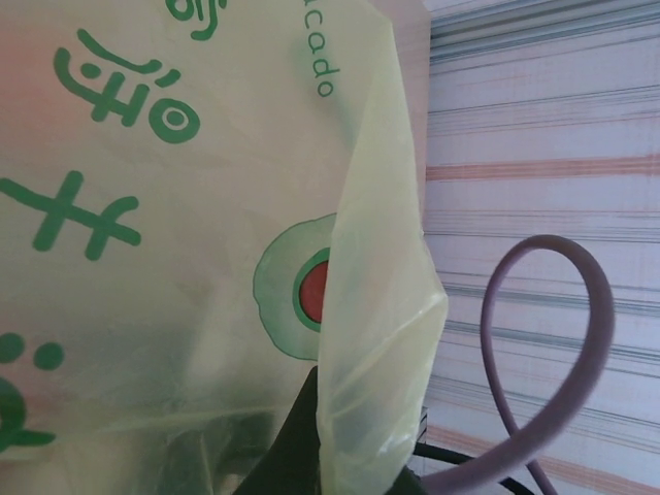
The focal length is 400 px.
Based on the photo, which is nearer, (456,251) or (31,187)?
(31,187)

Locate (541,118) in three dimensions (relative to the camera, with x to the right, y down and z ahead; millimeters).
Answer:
(369, -217, 681)

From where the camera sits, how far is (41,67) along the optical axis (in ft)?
0.652

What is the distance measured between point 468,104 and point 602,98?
208mm

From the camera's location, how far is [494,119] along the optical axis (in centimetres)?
72.0

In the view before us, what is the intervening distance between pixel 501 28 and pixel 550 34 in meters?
0.078

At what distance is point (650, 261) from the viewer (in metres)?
0.618

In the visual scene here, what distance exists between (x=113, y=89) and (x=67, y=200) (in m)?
0.072

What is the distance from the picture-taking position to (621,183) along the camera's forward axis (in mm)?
631

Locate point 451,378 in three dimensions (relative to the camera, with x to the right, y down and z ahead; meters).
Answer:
(0.247, 0.264, 0.790)

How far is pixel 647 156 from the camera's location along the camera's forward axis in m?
0.612

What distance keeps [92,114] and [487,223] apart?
670 mm

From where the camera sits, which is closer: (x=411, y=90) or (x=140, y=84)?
(x=140, y=84)

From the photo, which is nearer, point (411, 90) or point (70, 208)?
point (70, 208)

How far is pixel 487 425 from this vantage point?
764 millimetres

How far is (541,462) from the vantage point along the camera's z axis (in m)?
0.721

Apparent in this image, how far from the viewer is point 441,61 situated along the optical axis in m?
0.758

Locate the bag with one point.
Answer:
(155,206)
